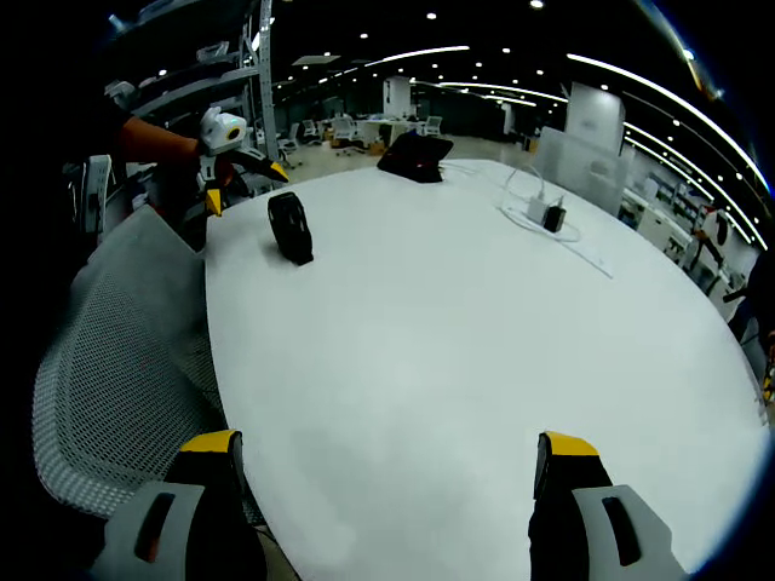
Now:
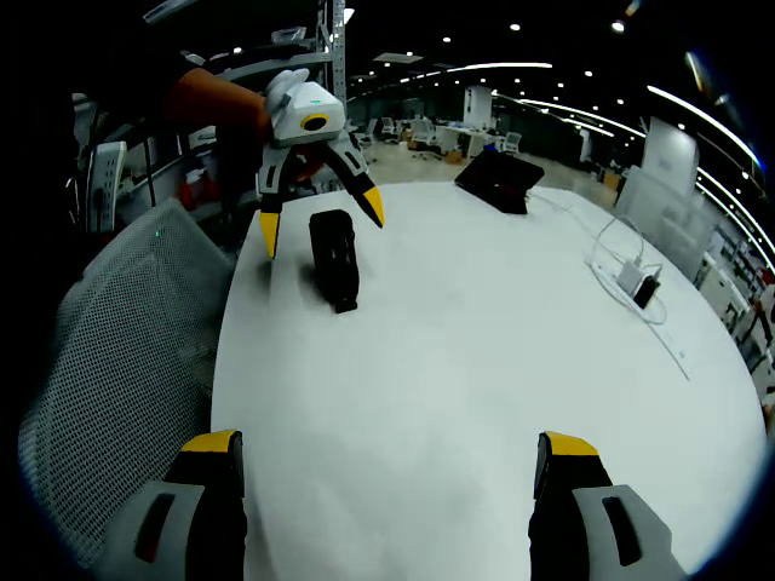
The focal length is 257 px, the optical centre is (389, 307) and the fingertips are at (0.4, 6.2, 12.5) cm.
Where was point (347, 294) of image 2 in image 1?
[304, 251]
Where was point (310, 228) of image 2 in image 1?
[269, 208]
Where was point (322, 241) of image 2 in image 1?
[280, 215]
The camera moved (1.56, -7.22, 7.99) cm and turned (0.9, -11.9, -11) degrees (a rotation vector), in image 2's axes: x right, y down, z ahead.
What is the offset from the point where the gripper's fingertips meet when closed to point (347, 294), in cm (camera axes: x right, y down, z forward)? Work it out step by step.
Match in image 1: (304, 251)
Lens distortion: too large to triangulate
Estimated depth ≈ 27.5 cm
Right of the camera = (x - centre x) · depth / focal length = (347 - 389) · 27.5 / 257 = -4.5 cm
Down from the camera = (y - centre y) · depth / focal length = (294 - 307) · 27.5 / 257 = -1.4 cm
Offset = (right, down, depth) - fingertips = (-4.5, -1.4, 27.5) - (0.4, 6.2, 12.5) = (-4.9, -7.6, 15.0) cm
Between the fingers? no
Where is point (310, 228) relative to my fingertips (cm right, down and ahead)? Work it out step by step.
Match in image 1: (269, 208)
Lens distortion: too large to triangulate
Estimated depth ≈ 27.4 cm
Right of the camera ≈ -9.0 cm
Down from the camera ≈ -9.0 cm
Offset = (right, down, depth) - fingertips = (-9.0, -9.0, 27.4) - (0.4, 6.2, 12.5) = (-9.4, -15.2, 14.9) cm
Between the fingers? no
